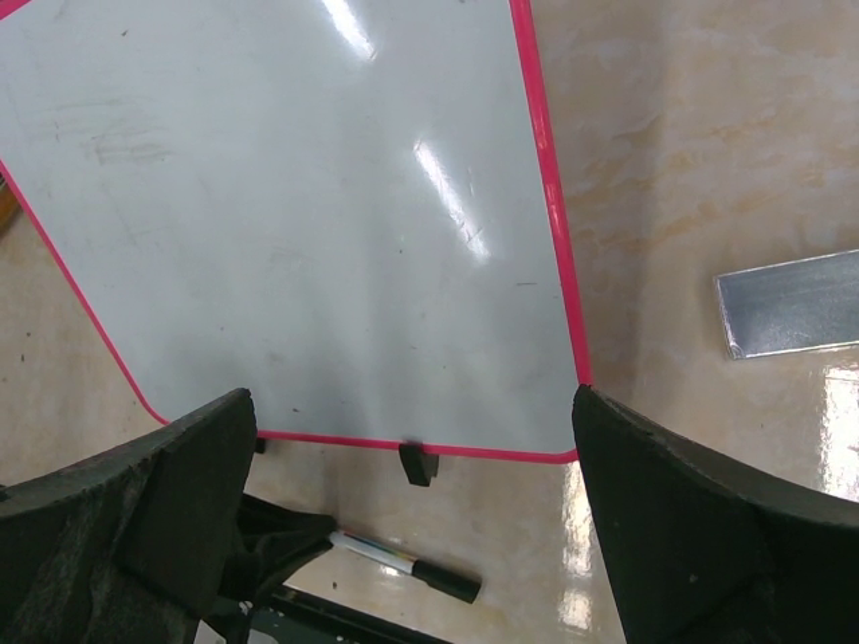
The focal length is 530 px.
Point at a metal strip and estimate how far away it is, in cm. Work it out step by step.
Position in the image: (792, 302)
Edge pixels: (786, 263), (799, 349)
Size in the image = sqrt((799 - 786)^2 + (349 - 263)^2) = 87 px
True size ≈ 3.6 cm
Depth = focal length * true size / size in the image = 530 * 3.6 / 87 = 21.9 cm
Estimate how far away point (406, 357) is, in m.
0.274
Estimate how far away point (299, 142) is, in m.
0.233
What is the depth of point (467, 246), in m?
0.227
